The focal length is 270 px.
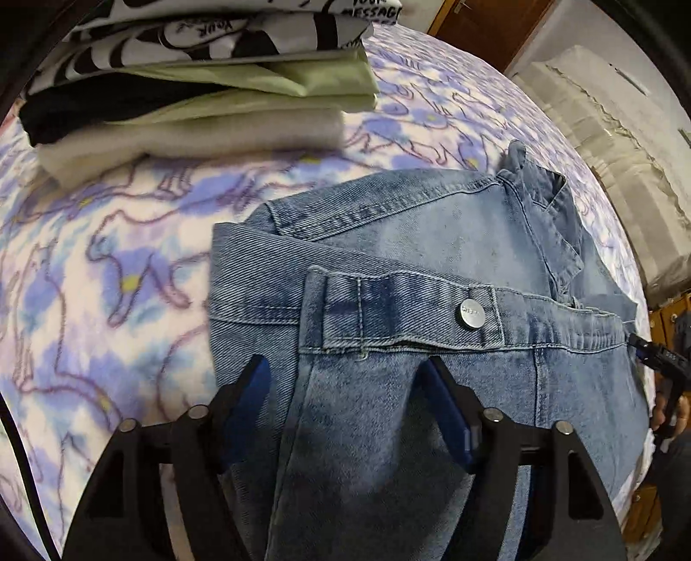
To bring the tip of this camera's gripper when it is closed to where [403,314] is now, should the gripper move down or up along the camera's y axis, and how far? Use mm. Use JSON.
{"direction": "up", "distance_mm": 25}

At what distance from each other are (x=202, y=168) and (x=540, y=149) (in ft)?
1.786

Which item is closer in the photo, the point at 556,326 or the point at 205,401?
the point at 205,401

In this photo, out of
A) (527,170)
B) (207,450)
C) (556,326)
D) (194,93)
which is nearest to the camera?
(207,450)

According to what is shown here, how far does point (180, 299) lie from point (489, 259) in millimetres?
188

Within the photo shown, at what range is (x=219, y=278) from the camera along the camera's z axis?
0.108 metres

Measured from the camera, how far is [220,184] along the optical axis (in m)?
0.145

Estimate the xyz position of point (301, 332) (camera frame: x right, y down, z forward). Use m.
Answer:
(-0.017, 0.016, 0.106)

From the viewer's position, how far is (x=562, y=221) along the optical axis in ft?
0.737

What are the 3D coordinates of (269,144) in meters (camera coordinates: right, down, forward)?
(-0.051, -0.100, 0.155)

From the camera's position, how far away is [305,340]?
4.15 inches

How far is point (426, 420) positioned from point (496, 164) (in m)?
0.273

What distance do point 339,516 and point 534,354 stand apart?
0.448 feet

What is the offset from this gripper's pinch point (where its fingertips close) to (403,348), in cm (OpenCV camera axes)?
(2.6, -1.1, -1.9)

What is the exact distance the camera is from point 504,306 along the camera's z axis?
138 mm

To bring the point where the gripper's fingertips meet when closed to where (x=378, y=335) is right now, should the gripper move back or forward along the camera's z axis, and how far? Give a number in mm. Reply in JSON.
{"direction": "back", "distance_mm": 20}

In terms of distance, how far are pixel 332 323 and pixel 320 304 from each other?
0.010 meters

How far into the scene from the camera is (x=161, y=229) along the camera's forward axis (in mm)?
123

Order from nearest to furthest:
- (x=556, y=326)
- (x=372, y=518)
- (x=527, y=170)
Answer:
(x=372, y=518) < (x=556, y=326) < (x=527, y=170)

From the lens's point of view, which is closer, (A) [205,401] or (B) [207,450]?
(B) [207,450]

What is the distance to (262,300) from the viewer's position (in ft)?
0.354

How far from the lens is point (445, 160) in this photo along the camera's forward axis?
0.212 m

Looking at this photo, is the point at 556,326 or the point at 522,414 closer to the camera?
the point at 522,414

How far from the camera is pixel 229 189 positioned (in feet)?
0.474

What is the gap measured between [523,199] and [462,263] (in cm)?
12.9

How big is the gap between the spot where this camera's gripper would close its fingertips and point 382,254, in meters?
0.058

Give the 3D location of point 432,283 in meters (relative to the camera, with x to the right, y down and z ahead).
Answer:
(0.044, -0.005, 0.129)
